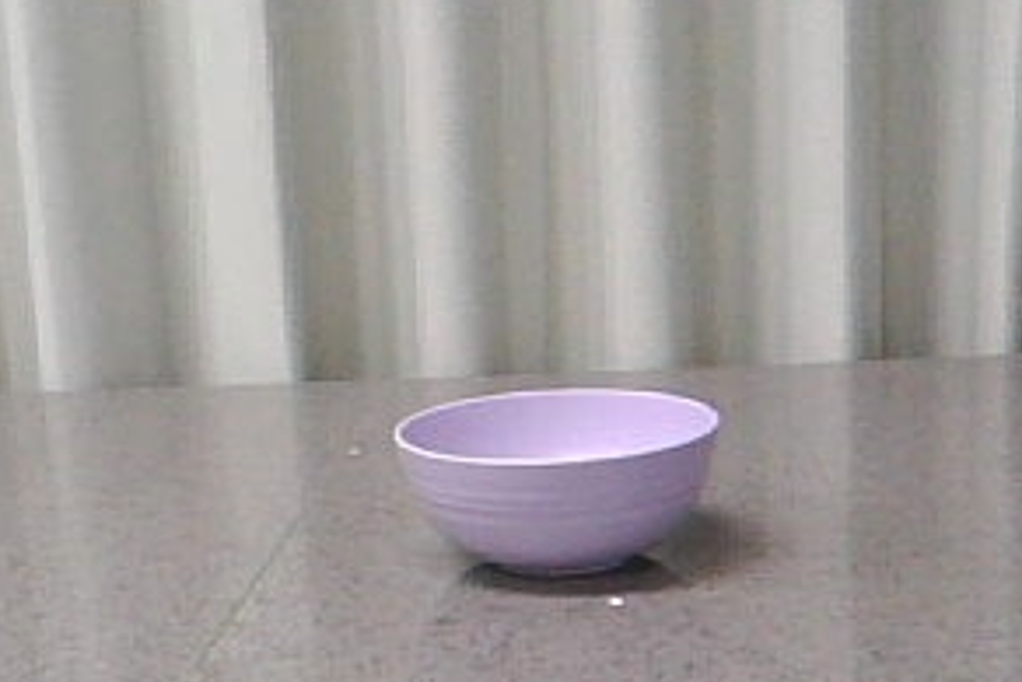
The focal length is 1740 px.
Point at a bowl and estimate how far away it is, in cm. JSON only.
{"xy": [544, 477], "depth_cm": 65.0}
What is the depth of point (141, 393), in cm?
113.0
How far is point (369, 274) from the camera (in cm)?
115.9
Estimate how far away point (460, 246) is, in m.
1.121
